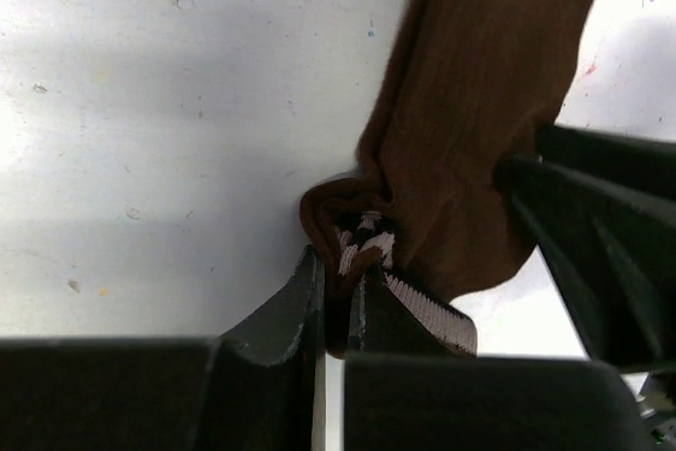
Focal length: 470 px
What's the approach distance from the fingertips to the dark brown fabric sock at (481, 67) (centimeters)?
~5.7 centimeters

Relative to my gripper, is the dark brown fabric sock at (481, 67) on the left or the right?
Right

